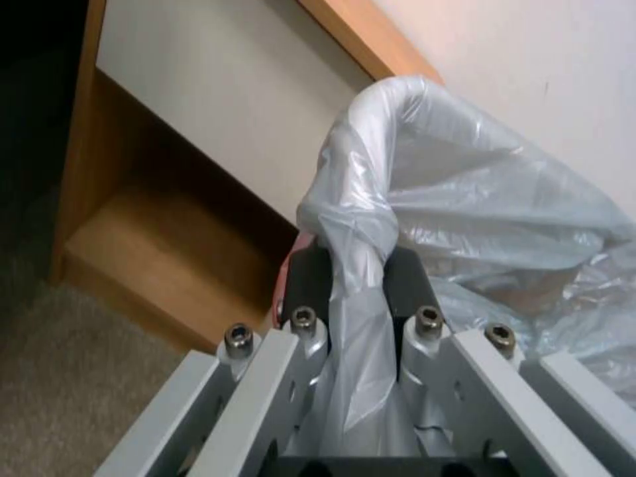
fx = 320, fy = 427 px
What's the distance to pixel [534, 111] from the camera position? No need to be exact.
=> about 0.61 m
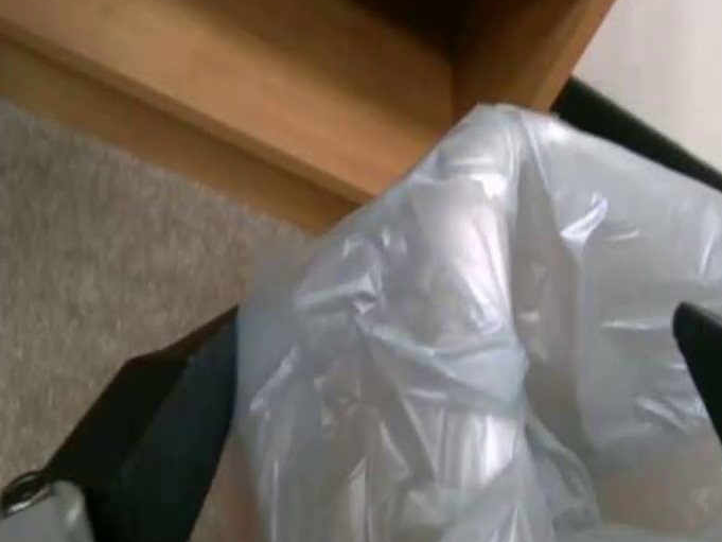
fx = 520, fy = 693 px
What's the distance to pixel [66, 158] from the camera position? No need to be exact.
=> about 0.41 m
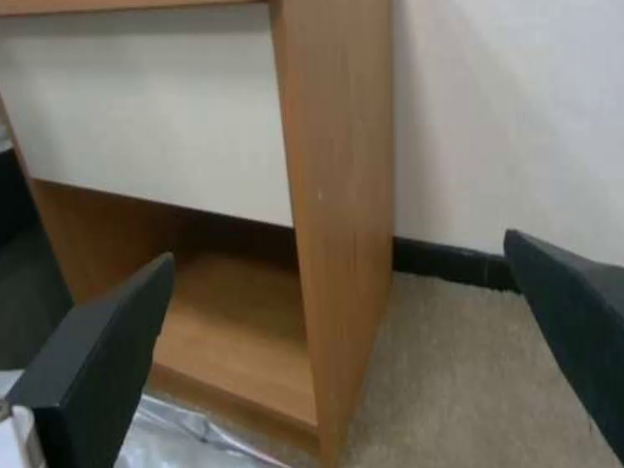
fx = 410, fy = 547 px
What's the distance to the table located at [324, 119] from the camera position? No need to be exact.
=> about 0.38 m
